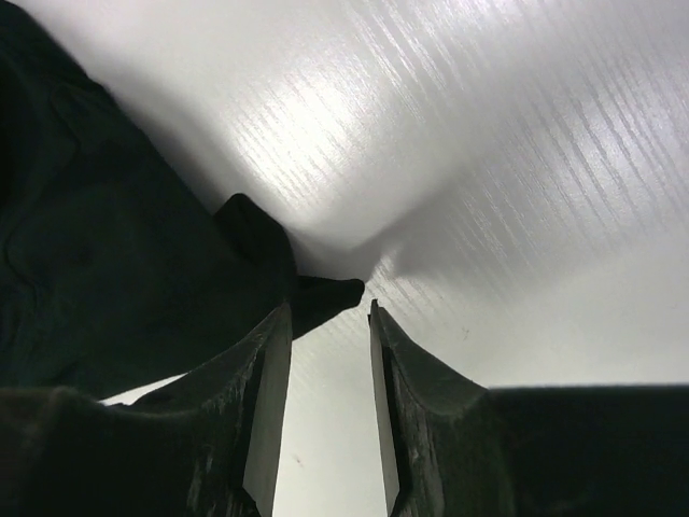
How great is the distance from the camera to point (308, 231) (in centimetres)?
16.8

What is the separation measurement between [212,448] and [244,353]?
3.3 centimetres

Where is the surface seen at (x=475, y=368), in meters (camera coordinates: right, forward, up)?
(0.053, 0.174, -0.045)

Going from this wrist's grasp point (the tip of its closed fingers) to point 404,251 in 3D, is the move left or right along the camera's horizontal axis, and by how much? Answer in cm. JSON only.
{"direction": "right", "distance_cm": 2.8}

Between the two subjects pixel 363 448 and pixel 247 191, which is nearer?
pixel 247 191

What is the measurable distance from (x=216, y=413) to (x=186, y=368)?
0.466 ft

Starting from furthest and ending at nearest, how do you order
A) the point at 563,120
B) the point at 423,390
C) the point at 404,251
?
the point at 404,251
the point at 563,120
the point at 423,390

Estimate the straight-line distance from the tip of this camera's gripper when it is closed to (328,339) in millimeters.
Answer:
42

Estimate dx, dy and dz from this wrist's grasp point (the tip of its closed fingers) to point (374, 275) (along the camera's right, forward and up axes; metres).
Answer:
(0.017, 0.019, 0.014)

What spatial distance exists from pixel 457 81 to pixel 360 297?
0.09 meters

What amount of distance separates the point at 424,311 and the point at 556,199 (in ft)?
0.21

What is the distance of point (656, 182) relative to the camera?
128 mm

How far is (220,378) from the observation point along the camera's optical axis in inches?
3.34

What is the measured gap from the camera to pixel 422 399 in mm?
70

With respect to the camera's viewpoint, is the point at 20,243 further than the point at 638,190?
Yes

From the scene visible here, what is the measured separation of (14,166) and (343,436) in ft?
0.63

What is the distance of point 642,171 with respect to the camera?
0.421 feet

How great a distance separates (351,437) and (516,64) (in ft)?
0.58

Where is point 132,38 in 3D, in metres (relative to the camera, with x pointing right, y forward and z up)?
(-0.079, 0.154, 0.082)

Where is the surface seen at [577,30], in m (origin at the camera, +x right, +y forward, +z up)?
(0.065, 0.118, 0.065)

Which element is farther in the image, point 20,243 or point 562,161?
point 20,243

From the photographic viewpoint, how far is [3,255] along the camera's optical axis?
19.6cm

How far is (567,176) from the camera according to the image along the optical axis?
0.441ft

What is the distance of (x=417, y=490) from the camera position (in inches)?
2.71

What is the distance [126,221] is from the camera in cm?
17.3

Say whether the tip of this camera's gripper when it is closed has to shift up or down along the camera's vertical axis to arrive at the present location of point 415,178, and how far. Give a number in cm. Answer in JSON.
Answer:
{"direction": "up", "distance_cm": 4.9}

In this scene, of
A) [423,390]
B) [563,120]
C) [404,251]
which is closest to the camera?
[423,390]
